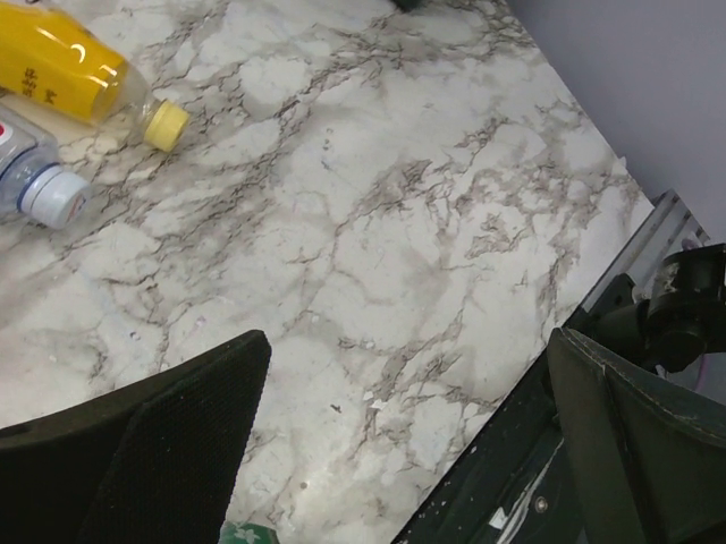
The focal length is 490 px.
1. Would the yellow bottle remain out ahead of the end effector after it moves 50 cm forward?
No.
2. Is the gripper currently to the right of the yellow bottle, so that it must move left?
Yes.
